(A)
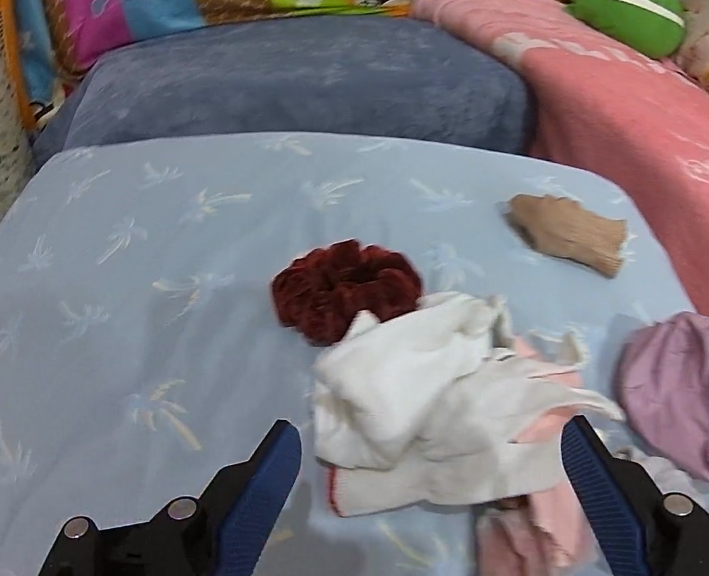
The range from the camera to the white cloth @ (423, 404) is 17.6 cm.
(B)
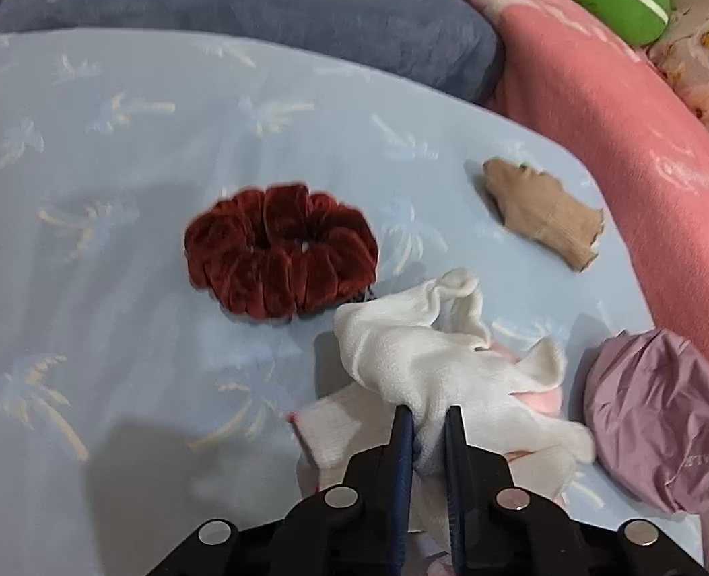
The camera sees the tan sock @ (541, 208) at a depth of 24.1 cm.
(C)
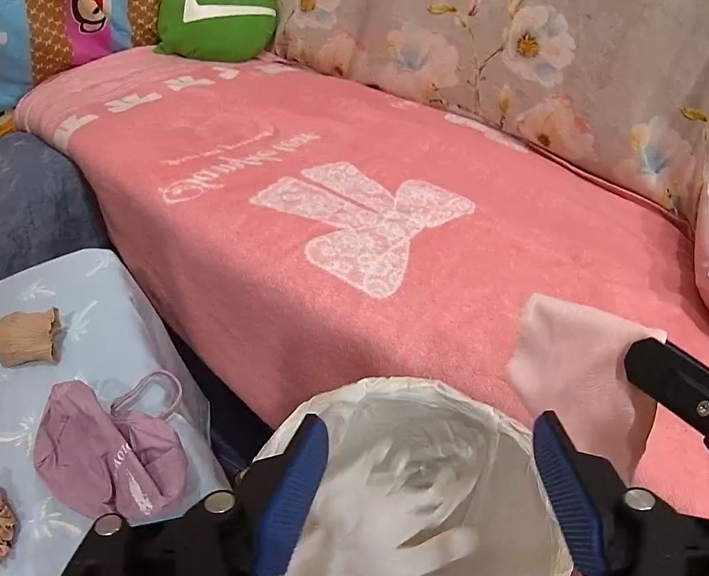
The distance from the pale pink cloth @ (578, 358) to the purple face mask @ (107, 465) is 29.6 cm.
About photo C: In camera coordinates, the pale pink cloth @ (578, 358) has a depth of 14.8 cm.
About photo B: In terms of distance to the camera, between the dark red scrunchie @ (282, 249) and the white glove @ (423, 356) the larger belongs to the dark red scrunchie.
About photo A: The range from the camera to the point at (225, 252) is 27.7 cm.
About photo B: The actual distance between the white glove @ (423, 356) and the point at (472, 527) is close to 7.8 cm.
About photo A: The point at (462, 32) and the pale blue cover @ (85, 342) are 79.1 cm apart.
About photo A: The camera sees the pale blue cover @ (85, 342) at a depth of 22.7 cm.
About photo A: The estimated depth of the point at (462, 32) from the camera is 68.1 cm.
